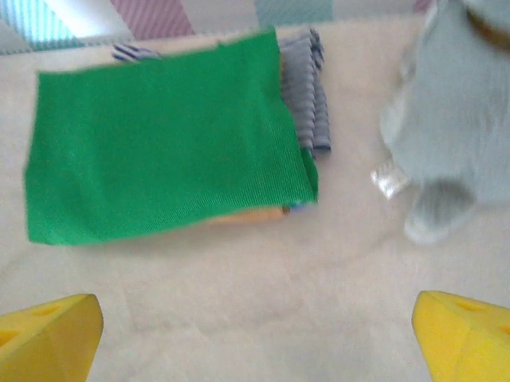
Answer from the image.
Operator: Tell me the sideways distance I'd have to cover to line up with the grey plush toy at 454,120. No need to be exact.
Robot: Probably 13 cm right.
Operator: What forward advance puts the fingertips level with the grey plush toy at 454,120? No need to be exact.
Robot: Approx. 14 cm.
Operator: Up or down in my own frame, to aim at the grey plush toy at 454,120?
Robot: The answer is up.
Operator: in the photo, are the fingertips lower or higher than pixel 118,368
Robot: In the photo, the fingertips appear higher than pixel 118,368.
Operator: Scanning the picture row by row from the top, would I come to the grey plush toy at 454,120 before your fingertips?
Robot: Yes.
